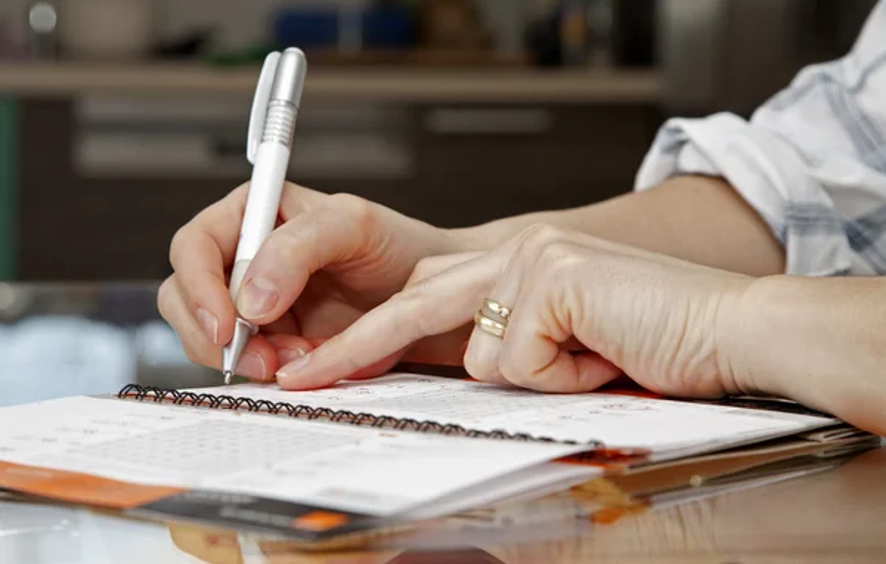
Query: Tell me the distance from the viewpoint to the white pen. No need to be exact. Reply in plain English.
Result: The white pen sits 800 millimetres from the camera.
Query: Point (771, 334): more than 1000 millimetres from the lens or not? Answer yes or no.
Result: No
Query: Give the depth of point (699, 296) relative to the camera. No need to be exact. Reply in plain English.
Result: The camera depth at point (699, 296) is 700 millimetres.
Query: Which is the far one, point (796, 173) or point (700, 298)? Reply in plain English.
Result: Out of point (796, 173) and point (700, 298), the one further from the camera is point (796, 173).
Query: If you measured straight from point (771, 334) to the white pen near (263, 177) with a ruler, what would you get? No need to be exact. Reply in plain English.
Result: Going straight from point (771, 334) to the white pen near (263, 177) covers 227 millimetres.
